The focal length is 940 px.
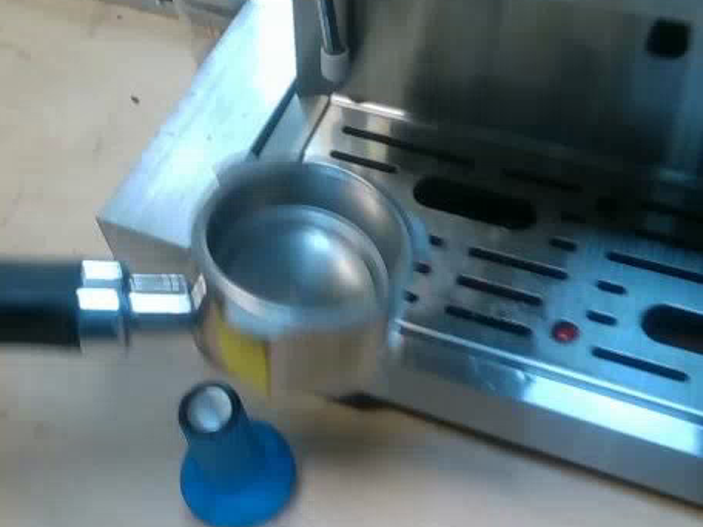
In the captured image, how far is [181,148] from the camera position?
462 mm

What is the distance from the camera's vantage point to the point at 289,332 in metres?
0.255

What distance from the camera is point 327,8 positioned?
41.6cm

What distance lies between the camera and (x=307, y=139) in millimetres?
453

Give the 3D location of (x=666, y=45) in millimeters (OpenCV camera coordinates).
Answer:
(95, -66, 294)

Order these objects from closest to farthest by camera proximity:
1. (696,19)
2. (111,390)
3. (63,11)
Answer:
(696,19), (111,390), (63,11)

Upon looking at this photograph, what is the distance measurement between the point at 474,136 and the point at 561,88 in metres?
0.049

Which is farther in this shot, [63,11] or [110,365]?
[63,11]

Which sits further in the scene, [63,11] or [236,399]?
[63,11]

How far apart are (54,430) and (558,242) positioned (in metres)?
0.243

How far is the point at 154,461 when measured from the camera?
1.374 feet

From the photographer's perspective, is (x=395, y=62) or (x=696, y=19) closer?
(x=696, y=19)

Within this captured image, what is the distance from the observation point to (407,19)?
0.414 metres

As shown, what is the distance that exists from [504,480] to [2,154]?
337 mm

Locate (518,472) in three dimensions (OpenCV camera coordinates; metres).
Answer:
(0.072, 0.090, 0.402)

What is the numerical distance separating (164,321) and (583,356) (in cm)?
17.4

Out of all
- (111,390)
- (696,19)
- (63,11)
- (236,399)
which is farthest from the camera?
(63,11)

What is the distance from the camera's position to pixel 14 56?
590 millimetres

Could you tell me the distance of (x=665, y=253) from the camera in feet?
1.299

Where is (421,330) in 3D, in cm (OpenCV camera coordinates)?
(2.9, 2.7, 38.4)

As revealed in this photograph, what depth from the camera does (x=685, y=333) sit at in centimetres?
38.5

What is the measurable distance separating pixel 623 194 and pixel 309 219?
0.176 m

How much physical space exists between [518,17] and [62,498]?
0.929ft
